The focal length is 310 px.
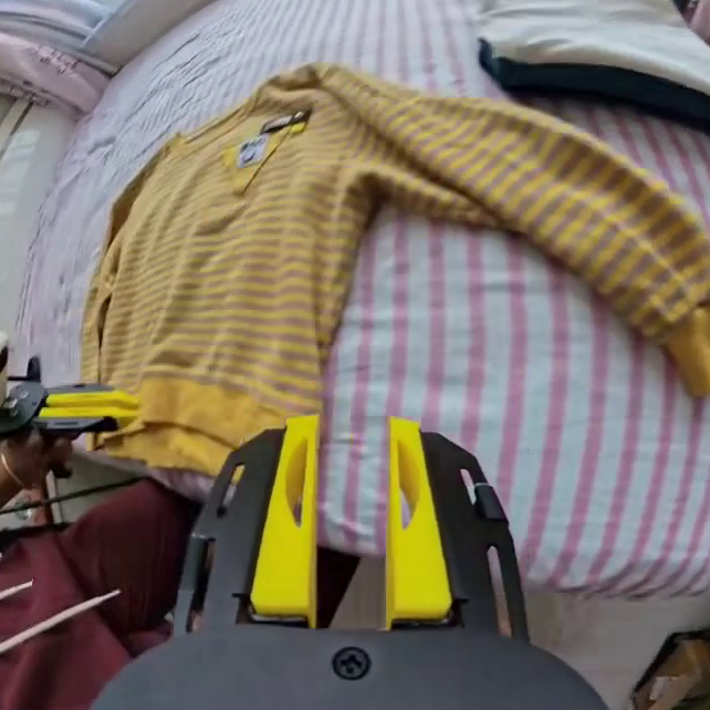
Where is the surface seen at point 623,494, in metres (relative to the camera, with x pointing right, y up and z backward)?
(0.220, -0.099, -0.177)

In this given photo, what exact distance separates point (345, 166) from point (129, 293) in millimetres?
421

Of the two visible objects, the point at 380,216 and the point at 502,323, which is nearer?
the point at 502,323

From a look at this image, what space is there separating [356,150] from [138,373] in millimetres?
440

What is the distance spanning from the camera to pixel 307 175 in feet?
1.102

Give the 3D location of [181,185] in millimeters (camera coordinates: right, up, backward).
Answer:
(-286, 302, -451)

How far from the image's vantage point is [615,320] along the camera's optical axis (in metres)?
0.201

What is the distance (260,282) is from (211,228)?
14.1cm

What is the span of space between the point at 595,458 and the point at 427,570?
0.731 feet

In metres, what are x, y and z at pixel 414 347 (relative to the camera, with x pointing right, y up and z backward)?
(0.052, 0.007, -0.272)

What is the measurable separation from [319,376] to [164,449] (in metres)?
0.275

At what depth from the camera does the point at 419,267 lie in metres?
0.280

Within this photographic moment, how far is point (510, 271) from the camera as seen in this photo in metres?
0.242

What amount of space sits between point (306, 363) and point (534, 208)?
0.791 ft

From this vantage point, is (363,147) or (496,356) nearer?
(496,356)

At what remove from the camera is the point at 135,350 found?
1.449 feet

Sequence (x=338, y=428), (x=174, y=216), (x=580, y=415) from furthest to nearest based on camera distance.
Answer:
(x=174, y=216) → (x=338, y=428) → (x=580, y=415)

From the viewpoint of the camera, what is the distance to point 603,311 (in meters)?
0.205

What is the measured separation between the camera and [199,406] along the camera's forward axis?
1.176ft

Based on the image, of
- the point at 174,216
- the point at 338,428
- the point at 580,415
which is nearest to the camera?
the point at 580,415

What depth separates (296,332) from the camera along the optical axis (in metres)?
0.305

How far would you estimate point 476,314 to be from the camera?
252 mm

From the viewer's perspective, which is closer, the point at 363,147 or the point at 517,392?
the point at 517,392
